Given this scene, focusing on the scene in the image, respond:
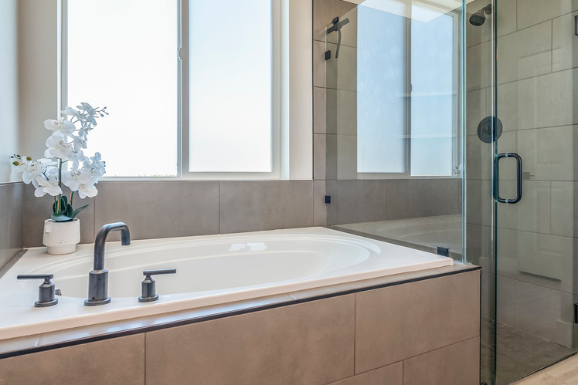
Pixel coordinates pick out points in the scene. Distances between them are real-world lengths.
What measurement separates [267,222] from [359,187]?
590mm

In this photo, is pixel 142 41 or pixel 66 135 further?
pixel 142 41

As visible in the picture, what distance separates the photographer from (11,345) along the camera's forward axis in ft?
2.91

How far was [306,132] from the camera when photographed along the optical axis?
98.1 inches

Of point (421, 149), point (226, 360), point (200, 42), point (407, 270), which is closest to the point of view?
point (226, 360)

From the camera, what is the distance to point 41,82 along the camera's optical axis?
1.87m

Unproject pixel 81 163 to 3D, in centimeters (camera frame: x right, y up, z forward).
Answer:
(-87, 13, 170)

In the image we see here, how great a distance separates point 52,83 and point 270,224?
131 cm

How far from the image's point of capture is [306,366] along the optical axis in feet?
3.86

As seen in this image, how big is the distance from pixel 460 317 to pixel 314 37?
6.05ft

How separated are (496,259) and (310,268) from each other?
2.92 ft

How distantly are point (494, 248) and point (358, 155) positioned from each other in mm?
946

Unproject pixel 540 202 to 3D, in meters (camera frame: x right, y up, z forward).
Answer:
(1.27, -0.05, 1.91)

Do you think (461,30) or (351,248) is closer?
(461,30)

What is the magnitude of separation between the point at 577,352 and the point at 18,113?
299 centimetres

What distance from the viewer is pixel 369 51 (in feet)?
7.25

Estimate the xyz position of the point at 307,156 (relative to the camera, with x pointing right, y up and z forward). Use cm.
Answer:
(12, 24, 250)

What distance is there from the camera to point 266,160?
2495 millimetres

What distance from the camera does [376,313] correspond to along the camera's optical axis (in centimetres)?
132

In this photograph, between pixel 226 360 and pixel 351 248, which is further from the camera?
pixel 351 248

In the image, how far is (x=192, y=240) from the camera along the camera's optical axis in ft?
6.77

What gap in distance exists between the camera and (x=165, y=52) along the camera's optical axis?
2.20m

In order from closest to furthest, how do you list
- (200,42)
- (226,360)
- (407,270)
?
(226,360)
(407,270)
(200,42)
